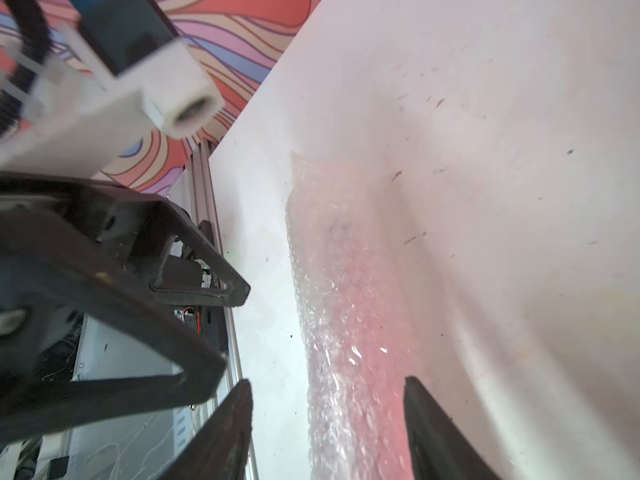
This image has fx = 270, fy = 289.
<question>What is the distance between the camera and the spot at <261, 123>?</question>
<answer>42.0 centimetres</answer>
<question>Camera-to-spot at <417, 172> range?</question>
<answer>21.9 centimetres</answer>
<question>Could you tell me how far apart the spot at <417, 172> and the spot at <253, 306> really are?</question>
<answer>21.2 centimetres</answer>
